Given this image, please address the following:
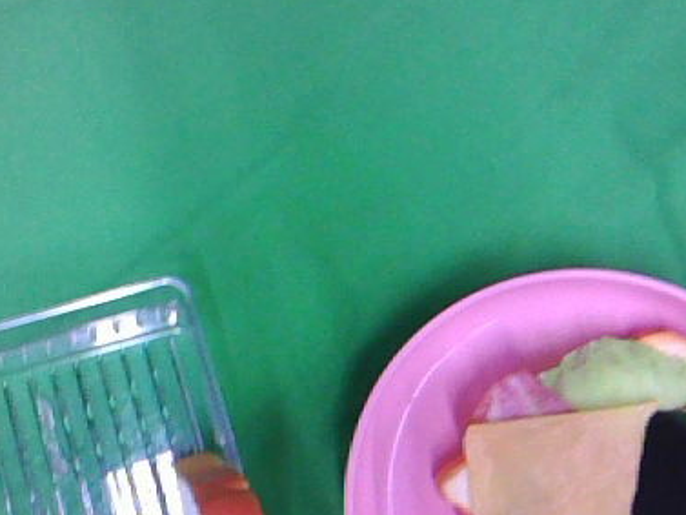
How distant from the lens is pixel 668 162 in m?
0.445

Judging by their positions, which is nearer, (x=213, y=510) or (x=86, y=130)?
(x=213, y=510)

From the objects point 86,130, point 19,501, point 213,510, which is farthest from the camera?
point 86,130

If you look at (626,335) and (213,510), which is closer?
(213,510)

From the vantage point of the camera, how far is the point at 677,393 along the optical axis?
0.396m

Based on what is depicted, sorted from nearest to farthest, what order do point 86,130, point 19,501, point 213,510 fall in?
1. point 213,510
2. point 19,501
3. point 86,130

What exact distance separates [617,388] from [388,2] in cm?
21.2

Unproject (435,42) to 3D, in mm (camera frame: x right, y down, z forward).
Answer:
(46, -106, 447)

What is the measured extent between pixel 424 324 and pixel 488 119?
10.6 centimetres

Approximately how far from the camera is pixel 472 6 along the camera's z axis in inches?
17.79

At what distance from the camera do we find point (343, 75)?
44.0 centimetres

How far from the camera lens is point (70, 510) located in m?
0.396

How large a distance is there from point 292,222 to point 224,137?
5.3 cm

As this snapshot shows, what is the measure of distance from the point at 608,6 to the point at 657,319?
15.9 centimetres

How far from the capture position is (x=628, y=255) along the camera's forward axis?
43.6 cm

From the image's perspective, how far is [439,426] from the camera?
410 millimetres

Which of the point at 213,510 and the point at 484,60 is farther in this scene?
the point at 484,60

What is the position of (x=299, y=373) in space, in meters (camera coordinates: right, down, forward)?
(-0.020, 0.054, 0.414)

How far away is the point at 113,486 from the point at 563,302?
218 mm

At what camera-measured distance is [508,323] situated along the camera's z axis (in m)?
0.415

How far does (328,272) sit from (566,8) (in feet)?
0.586

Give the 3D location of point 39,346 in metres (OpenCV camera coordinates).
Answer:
(-0.139, 0.041, 0.404)

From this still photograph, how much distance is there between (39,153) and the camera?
1.382 feet
